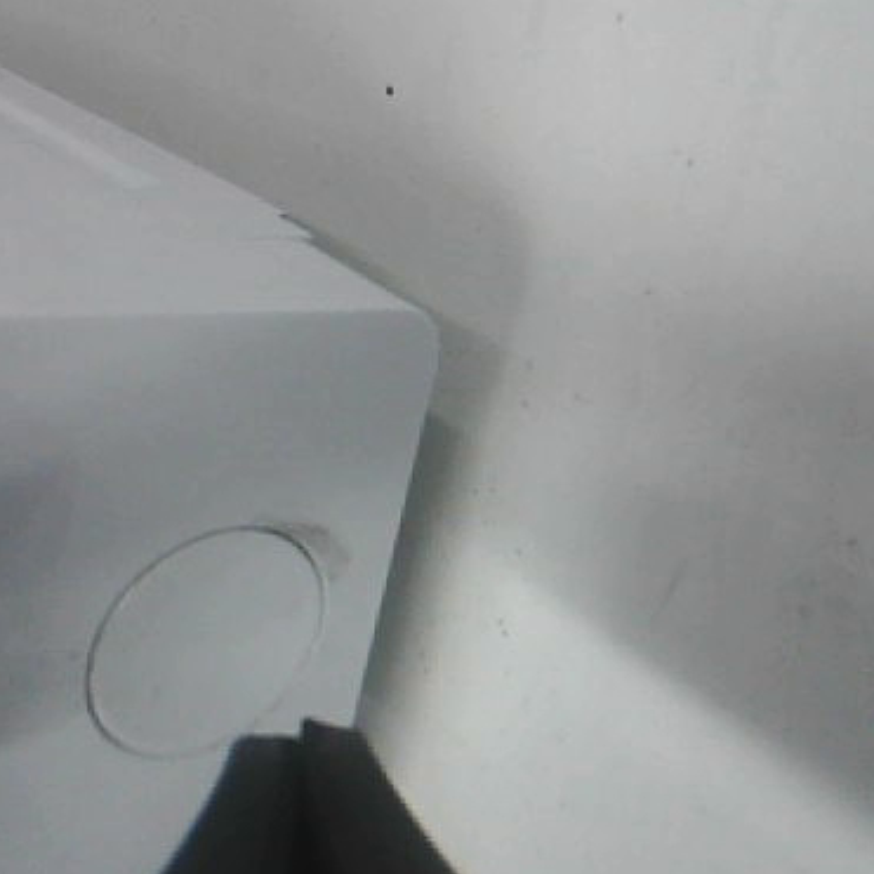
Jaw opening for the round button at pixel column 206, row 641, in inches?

Just about 1.4 in.

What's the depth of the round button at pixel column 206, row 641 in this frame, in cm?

15.4 cm from the camera.

